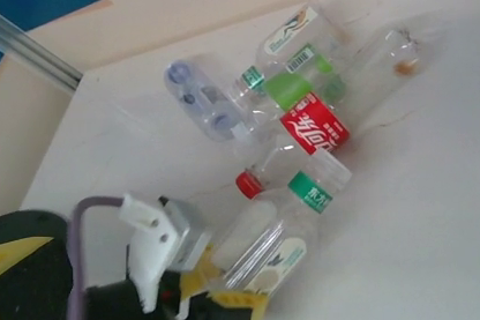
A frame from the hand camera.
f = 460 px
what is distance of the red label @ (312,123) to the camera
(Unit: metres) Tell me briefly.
The camera sees the red label @ (312,123) at a depth of 0.454 m.
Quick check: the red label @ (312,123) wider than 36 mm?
yes
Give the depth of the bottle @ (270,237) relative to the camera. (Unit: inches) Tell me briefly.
In camera coordinates, the bottle @ (270,237) has a depth of 15.8 in.
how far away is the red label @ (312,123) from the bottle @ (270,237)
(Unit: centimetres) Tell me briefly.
The distance of the bottle @ (270,237) from the red label @ (312,123) is about 11.9 cm.
